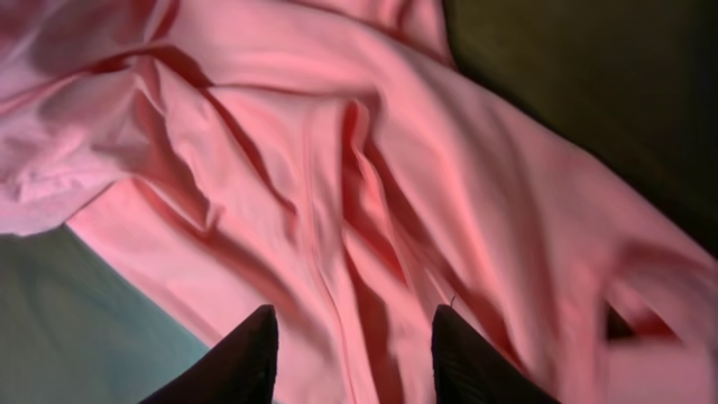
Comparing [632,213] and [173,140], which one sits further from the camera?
[173,140]

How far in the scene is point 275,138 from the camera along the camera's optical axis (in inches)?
8.79

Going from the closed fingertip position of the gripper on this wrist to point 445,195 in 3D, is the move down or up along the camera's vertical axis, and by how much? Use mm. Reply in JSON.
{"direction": "up", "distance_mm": 37}

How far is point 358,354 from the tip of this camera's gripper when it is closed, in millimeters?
132

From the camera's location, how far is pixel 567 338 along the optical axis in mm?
200

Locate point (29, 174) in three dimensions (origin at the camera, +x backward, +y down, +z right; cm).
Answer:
(-21.8, -1.5, -19.7)

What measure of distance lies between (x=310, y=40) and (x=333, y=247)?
0.119 metres

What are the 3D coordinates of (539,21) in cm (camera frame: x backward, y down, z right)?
(-19.0, -9.4, 9.7)

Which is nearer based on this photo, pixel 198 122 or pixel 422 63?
pixel 422 63

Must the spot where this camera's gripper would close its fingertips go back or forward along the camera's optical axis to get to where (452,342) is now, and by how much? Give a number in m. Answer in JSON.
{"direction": "back", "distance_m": 0.018}

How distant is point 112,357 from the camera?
273 mm

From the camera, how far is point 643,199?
0.625 ft

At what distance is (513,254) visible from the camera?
0.196 m

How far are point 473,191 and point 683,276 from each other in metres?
0.113

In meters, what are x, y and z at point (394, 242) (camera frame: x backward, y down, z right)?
(-0.206, 0.024, 0.022)

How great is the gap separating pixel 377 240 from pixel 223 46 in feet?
0.495

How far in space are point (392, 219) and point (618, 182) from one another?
0.122m

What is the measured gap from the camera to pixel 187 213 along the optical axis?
0.762ft

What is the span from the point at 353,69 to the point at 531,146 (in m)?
0.107

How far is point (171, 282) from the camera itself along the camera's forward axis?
0.823ft

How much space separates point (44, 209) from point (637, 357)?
0.373 m

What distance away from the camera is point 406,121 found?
0.672 ft

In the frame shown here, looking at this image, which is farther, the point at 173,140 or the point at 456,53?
the point at 173,140

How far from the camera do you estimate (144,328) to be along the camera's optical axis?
26.3 centimetres

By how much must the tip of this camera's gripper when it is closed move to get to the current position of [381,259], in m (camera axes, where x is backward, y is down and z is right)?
(-0.113, -0.001, 0.015)
